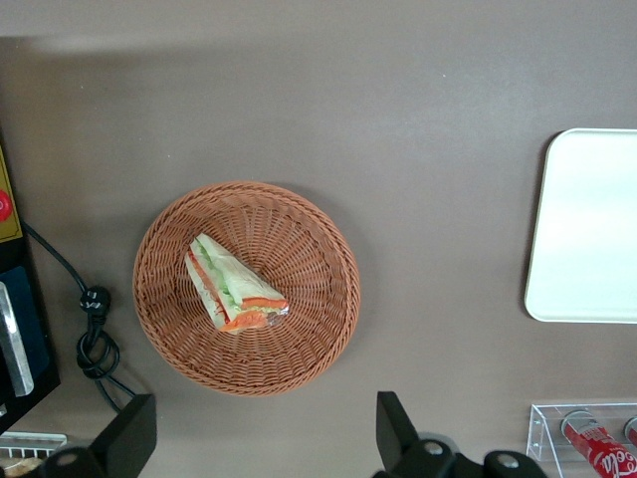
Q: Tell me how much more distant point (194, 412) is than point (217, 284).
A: About 13.5cm.
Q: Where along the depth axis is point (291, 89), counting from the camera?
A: About 49.3cm.
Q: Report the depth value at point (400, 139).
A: About 50.5cm.
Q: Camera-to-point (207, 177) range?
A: About 51.8cm.
